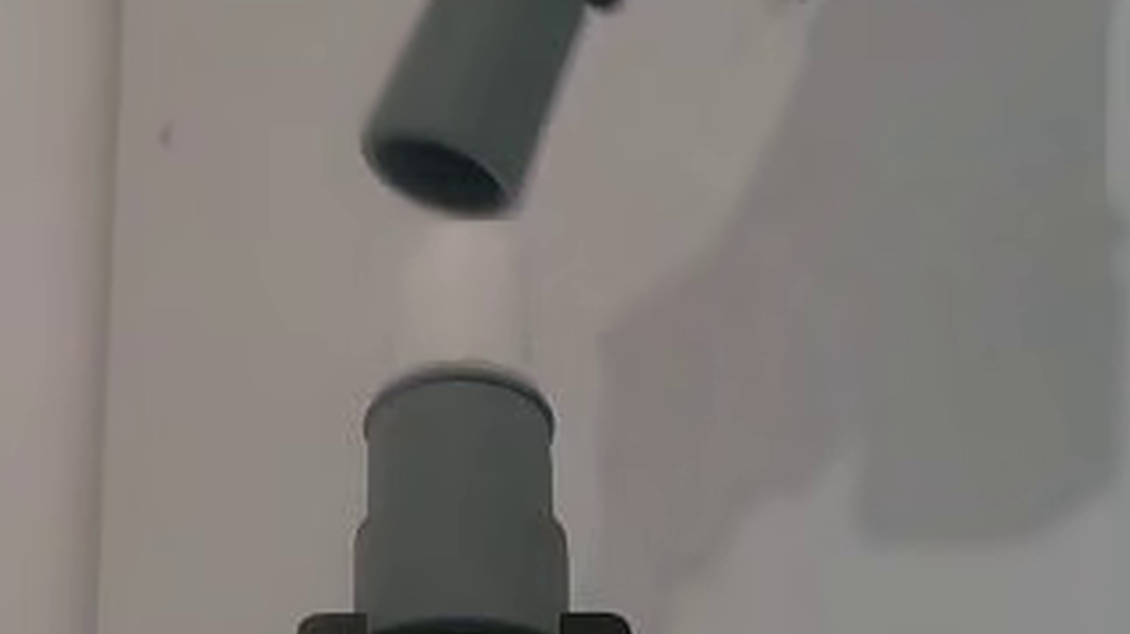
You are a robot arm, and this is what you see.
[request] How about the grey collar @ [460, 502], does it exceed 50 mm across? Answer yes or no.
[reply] No.
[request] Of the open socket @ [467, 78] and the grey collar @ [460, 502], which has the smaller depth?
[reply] The grey collar.
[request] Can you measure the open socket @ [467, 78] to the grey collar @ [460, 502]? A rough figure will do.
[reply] Approx. 0.07 m.
